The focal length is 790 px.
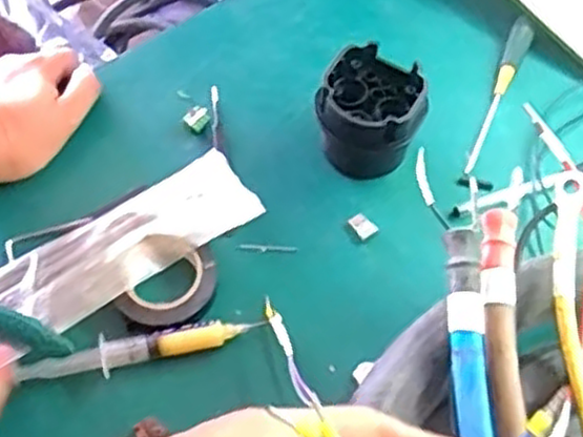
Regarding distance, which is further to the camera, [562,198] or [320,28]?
[320,28]

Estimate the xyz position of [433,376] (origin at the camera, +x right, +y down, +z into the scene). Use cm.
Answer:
(7.6, 8.5, 42.7)

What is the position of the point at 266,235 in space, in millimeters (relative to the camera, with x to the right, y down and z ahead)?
(-18, 12, 563)

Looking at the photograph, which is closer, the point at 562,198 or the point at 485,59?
the point at 562,198

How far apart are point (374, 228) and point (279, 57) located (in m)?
0.174

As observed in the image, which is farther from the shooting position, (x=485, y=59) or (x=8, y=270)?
(x=485, y=59)

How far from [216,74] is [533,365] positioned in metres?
0.330

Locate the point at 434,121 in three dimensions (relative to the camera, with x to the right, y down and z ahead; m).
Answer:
(0.110, -0.075, 0.613)

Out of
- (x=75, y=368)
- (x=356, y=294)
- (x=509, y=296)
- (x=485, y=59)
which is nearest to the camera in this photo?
(x=509, y=296)

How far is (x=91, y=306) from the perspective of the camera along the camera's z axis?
513 millimetres

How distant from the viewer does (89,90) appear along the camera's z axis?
1.958 ft

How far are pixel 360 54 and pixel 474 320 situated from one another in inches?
8.53

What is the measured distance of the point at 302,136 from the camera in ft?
1.990

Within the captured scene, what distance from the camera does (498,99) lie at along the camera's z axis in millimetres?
621

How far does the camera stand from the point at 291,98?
627 mm

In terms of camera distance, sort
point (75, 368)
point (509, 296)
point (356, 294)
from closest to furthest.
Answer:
1. point (509, 296)
2. point (75, 368)
3. point (356, 294)

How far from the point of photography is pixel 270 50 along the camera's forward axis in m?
0.647

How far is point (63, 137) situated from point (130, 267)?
0.121m

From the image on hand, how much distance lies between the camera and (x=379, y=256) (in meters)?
0.561

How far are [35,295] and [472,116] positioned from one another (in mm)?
348

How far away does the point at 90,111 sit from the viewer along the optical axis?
1.956 feet

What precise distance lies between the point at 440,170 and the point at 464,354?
20.1 centimetres

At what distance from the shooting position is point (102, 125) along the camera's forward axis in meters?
0.596
